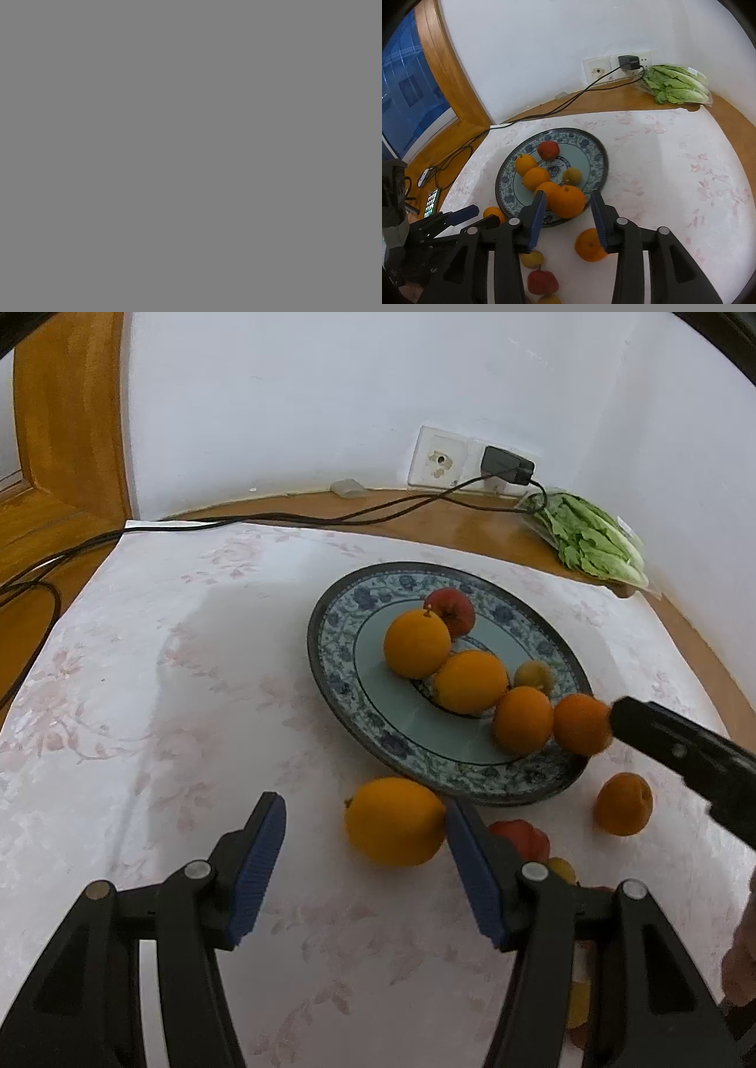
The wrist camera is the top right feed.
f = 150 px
How do the small yellow fruit located at (x=573, y=176) and the red apple located at (x=548, y=150) compare, which is closer to the camera?
the small yellow fruit
How wide do my fingers need to spread to hold the red apple located at (x=548, y=150)?
approx. 3.5 centimetres
